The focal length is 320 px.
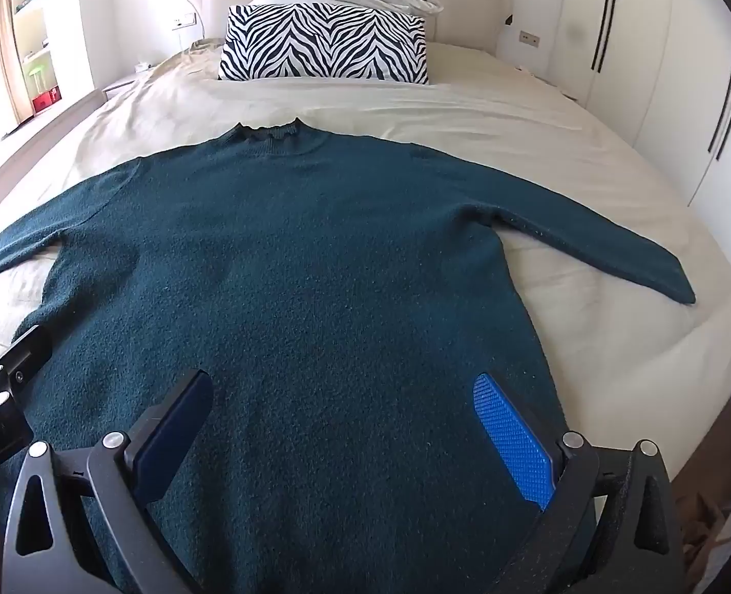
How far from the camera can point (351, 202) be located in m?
0.33

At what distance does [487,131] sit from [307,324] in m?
0.55

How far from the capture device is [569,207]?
0.38m

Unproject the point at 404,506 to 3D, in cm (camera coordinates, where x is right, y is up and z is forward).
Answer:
(2.4, -12.0, 15.1)

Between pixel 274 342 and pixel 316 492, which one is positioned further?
pixel 274 342

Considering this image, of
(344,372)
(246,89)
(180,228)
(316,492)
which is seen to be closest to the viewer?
(316,492)

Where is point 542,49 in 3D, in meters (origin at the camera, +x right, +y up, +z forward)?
(1.389, 1.819, 1.532)

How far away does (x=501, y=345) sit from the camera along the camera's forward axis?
23.2 centimetres

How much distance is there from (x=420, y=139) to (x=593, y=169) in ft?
1.36

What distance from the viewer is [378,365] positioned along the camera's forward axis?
0.21 m

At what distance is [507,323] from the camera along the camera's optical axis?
0.25 m

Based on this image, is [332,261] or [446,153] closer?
[332,261]

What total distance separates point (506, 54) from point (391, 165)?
2218mm

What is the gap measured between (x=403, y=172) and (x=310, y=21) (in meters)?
0.64

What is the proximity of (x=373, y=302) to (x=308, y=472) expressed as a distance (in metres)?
0.13

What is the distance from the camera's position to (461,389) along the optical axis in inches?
7.99

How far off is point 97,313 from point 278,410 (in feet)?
0.58

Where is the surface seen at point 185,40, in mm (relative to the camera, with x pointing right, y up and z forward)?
(-1092, 1583, 1210)

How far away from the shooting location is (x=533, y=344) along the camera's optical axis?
0.768 ft

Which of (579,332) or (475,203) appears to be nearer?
(579,332)

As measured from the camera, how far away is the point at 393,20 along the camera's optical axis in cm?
66.9

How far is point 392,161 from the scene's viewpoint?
401 millimetres

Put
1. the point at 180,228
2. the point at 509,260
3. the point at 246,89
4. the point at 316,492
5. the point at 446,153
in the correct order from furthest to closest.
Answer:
the point at 246,89 → the point at 446,153 → the point at 509,260 → the point at 180,228 → the point at 316,492
